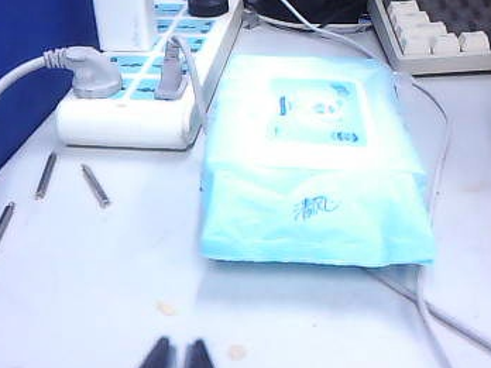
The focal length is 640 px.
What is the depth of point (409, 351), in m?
0.297
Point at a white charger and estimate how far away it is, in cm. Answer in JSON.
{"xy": [122, 6], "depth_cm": 51.6}
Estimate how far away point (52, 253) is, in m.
0.372
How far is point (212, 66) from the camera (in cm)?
52.4
